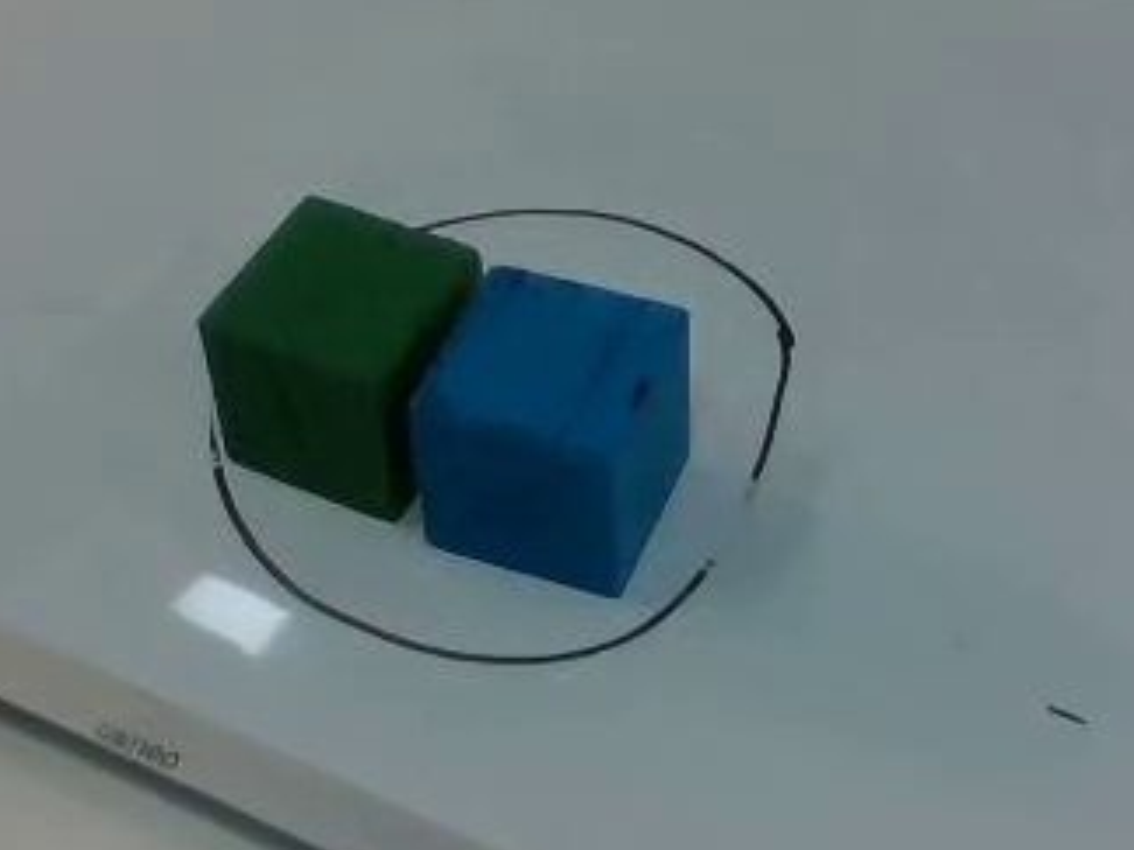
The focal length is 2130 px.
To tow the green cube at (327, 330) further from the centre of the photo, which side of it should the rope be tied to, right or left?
Left.
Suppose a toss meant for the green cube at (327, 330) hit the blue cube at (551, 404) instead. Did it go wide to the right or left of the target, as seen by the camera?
Right.
